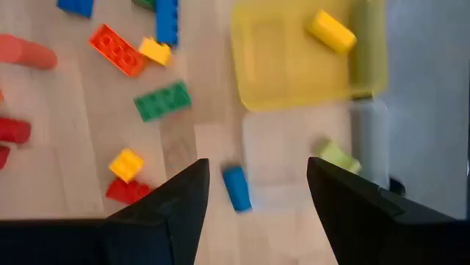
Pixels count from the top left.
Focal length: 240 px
Trimming a strip off just one side edge, which side, left or right, would you crop to cut out the blue cylinder at x=236, y=187 but keep the yellow block at x=331, y=31?
left
Sweeping sideways from the photo's centre, which direction gets you to the pale green block at x=338, y=156 before you hit the edge, right or left?
right
If the image were wrongly displayed as its mirror image, which way would one look from the blue cylinder at x=236, y=187 to find the yellow block at x=331, y=31, left or right?
left
